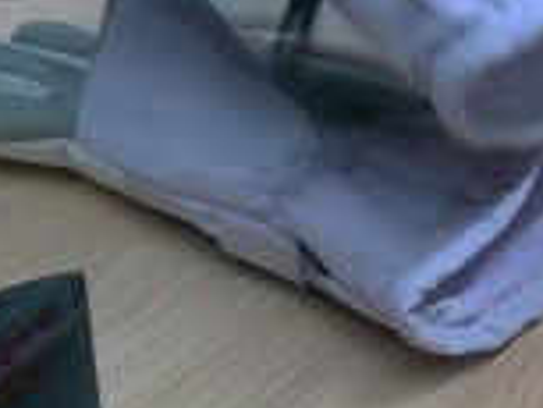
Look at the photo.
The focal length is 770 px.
1. Pixel column 129, row 345 — depth? Give it in centimetres. Leave out the unit.
19.7
2. how much deeper in the frame is pixel column 204, row 189 than pixel column 30, row 388
Give it in centimetres. Leave out the unit.
14.7
3. Say whether pixel column 278, row 274 is located less than 9 cm from the camera that shot this. Write 1 for yes and 0 for no.
0
4. What distance separates pixel column 189, row 72 from the camera? Give it in centimetres. Leave out the unit.
24.8
5. How far is pixel column 129, row 345 to pixel column 360, row 289? Give it in centimetres. Leave out the unit.
6.0
